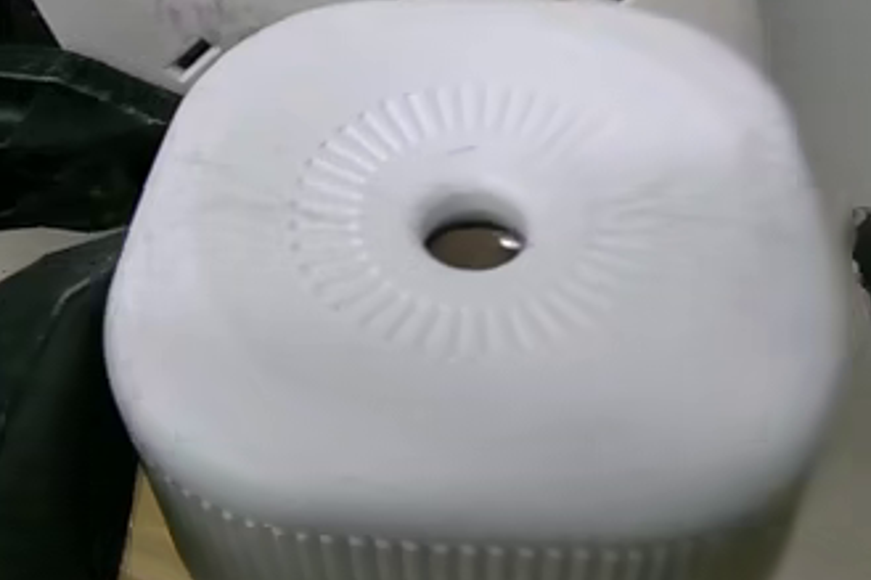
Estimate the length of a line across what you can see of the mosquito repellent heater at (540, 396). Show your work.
Physical size ≈ 5.2 cm
Edge pixels: (122, 248), (803, 489)
Size in pixels = √((803 - 122)² + (489 - 248)²) = 722 px
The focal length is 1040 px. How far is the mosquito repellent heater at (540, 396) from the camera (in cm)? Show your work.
Depth = focal length × physical size / size in pixels = 1040 × 5.2 / 722 = 7.5 cm
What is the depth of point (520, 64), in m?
0.09
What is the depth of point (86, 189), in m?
0.13
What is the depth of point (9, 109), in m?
0.13
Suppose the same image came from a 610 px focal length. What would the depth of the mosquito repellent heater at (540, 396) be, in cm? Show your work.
Depth = focal length × physical size / size in pixels = 610 × 5.2 / 722 = 4.4 cm
